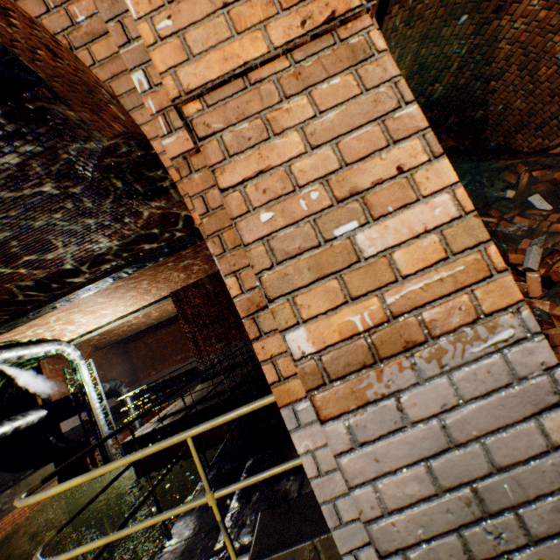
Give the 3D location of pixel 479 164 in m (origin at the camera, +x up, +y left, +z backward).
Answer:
(1.95, -3.39, -4.75)

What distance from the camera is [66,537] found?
425 inches

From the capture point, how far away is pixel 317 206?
85cm

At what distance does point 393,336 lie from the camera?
2.61 ft

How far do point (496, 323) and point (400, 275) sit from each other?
0.94ft

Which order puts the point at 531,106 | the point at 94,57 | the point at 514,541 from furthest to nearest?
1. the point at 531,106
2. the point at 94,57
3. the point at 514,541

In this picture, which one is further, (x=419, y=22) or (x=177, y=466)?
(x=177, y=466)

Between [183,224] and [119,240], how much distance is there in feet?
4.55

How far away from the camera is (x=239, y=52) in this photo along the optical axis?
88 centimetres

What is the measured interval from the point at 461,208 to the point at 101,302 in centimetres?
1182

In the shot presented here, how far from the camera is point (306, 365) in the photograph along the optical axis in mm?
812

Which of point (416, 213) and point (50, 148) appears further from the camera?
point (50, 148)

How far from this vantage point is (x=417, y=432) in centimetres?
77

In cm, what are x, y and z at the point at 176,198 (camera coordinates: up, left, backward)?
(160, 203, -548)

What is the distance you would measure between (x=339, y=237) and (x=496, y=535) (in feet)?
2.91

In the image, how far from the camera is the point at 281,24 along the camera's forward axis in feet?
2.84

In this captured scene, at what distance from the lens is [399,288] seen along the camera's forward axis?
804 millimetres

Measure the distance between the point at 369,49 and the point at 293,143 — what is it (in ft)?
1.24

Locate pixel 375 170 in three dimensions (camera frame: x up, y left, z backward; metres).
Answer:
(0.33, -0.29, -0.84)

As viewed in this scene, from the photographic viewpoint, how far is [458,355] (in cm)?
77

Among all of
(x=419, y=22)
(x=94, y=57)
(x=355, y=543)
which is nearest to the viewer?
(x=355, y=543)

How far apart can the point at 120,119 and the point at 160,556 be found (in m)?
4.24

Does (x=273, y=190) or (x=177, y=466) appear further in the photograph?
(x=177, y=466)
